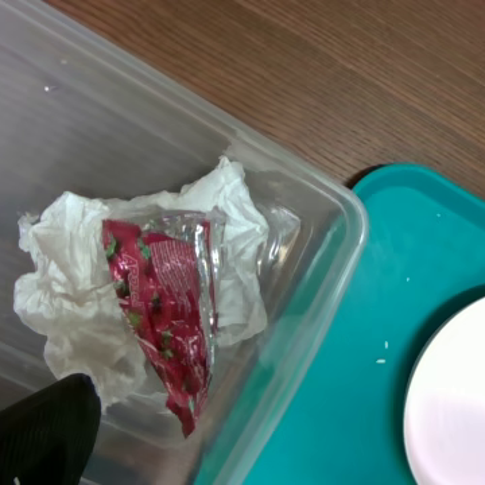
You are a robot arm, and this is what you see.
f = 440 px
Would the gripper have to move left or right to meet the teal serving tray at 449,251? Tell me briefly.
Right, that's it.
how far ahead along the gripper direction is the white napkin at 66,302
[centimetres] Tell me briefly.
13.6 centimetres in the pointing direction.
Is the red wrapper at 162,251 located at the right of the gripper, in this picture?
No.
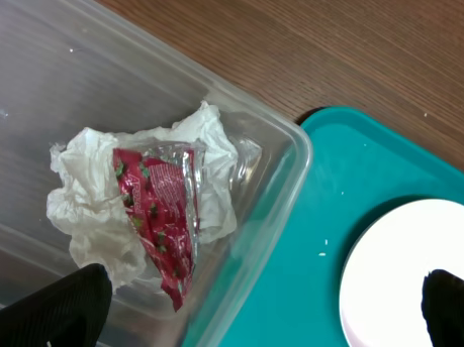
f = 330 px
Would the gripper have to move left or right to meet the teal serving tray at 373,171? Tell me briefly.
Right, that's it.
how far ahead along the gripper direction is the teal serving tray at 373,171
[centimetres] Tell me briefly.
22.3 centimetres in the pointing direction.
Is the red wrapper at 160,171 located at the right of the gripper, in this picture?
No.
